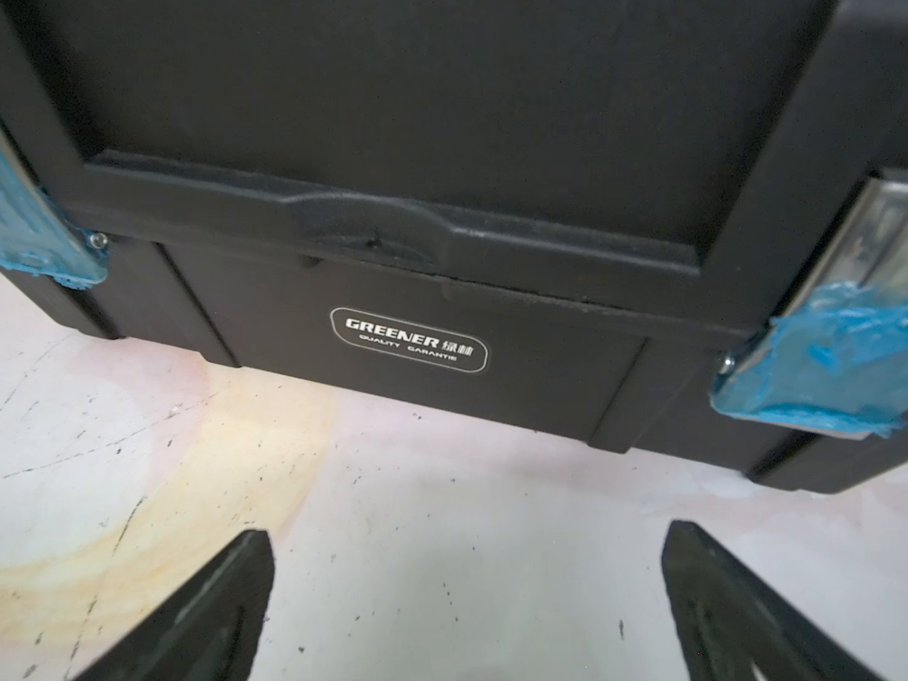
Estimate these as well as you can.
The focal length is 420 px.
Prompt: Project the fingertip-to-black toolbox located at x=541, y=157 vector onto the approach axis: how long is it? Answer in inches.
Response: 1.5 in forward.

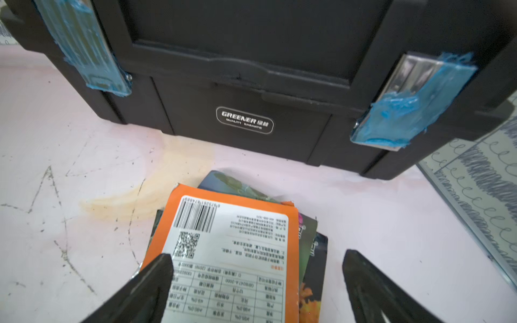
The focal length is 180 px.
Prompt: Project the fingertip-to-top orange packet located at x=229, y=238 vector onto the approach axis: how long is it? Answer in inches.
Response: 1.6 in forward.

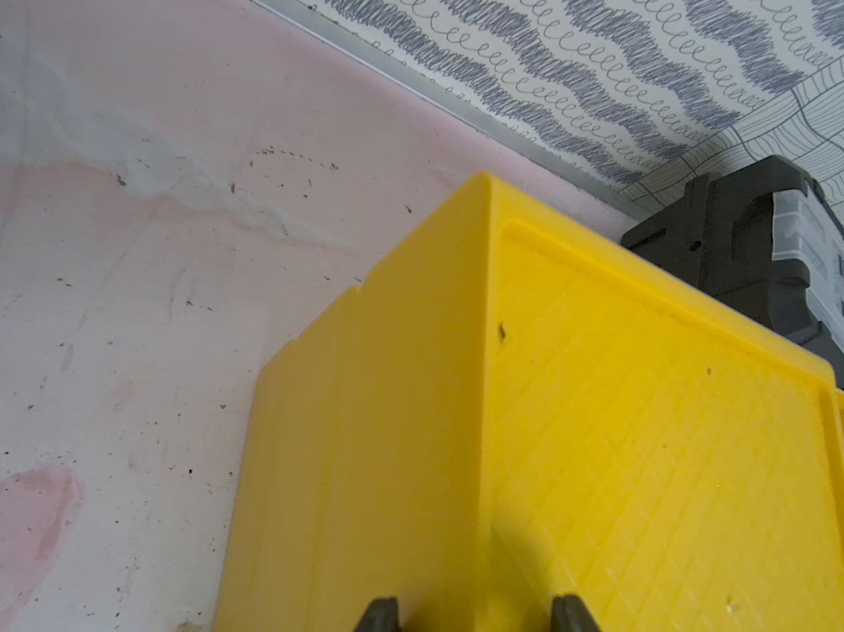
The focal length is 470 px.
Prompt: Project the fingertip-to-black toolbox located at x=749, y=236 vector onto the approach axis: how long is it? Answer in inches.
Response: 12.7 in forward.

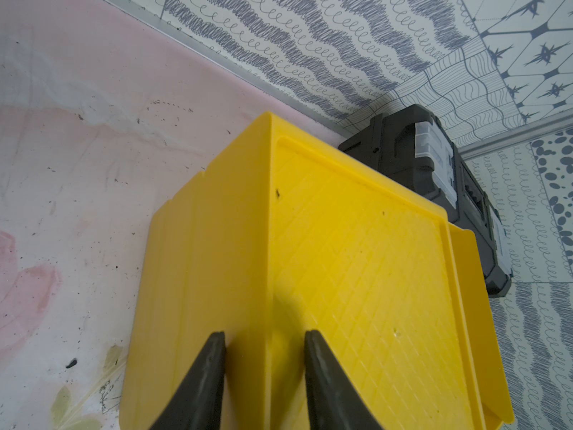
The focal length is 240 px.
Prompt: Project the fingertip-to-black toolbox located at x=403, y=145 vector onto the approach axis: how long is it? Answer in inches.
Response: 12.9 in forward.

